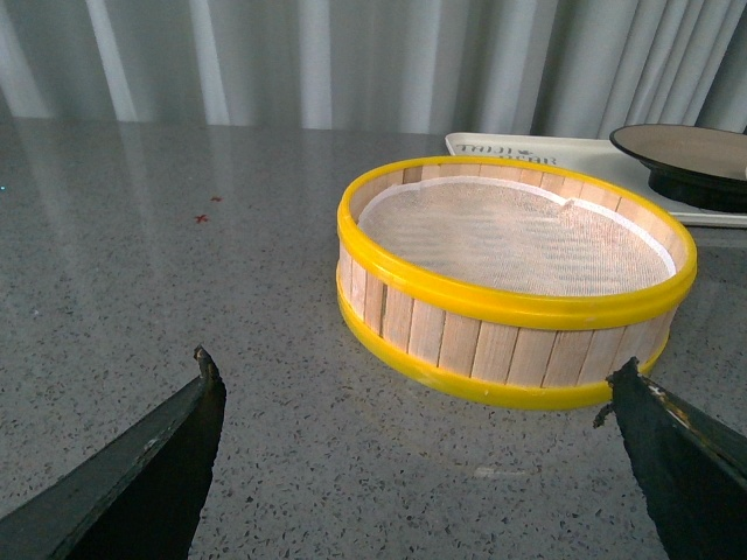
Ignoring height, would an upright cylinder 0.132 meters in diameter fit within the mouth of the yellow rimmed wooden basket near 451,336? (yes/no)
yes
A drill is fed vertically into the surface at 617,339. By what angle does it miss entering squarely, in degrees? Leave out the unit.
89
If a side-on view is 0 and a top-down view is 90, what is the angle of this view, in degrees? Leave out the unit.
30
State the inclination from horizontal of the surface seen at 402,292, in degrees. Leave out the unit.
87
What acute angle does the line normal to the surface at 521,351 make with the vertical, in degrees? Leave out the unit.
87
